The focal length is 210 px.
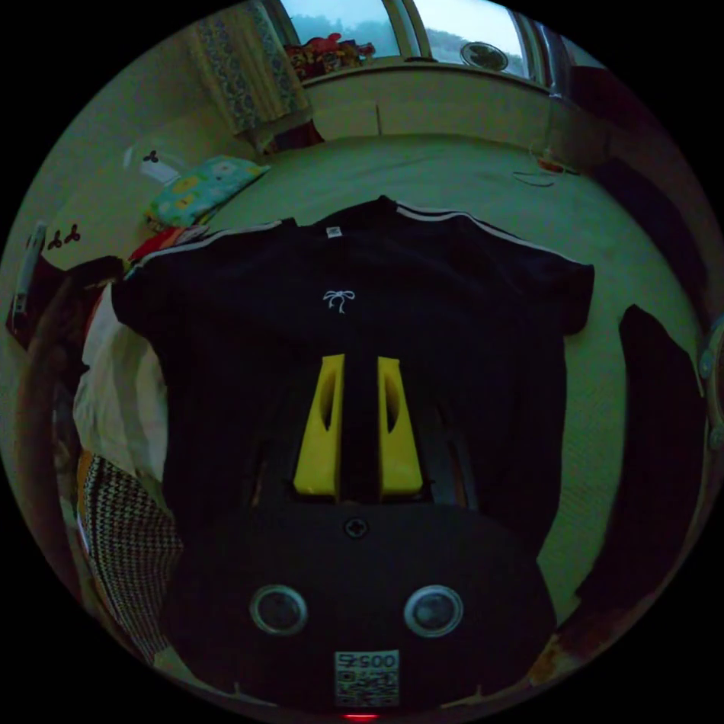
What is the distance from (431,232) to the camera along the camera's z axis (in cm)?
31.3

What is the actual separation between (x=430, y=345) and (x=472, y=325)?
61 mm

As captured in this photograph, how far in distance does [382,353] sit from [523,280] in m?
0.244

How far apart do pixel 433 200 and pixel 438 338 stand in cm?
38.8

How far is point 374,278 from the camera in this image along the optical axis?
295 millimetres

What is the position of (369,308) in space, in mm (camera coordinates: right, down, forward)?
(9, -70, 277)

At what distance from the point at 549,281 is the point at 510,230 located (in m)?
0.154

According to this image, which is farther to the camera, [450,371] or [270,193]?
[270,193]

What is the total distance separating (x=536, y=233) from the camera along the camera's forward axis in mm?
306

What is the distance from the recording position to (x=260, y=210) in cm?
56.8

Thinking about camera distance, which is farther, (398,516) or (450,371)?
(450,371)

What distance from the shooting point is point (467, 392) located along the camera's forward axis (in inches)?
8.36

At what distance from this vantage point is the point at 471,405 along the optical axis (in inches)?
8.12

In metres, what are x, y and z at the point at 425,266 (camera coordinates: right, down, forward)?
(0.091, -0.138, 0.286)

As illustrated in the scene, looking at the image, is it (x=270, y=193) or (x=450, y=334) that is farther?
(x=270, y=193)

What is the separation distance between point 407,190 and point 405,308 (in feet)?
1.335

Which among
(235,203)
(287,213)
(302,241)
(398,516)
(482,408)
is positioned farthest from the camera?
(235,203)

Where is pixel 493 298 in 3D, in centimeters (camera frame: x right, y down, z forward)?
(17.5, -8.6, 25.0)

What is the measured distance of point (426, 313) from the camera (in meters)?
0.259

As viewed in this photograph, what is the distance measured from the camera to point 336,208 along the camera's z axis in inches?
17.53

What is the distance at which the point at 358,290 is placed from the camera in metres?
0.291

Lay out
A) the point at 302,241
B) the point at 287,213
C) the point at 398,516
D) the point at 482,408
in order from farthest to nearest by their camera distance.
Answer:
the point at 287,213 → the point at 302,241 → the point at 482,408 → the point at 398,516

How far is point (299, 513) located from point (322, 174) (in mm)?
938
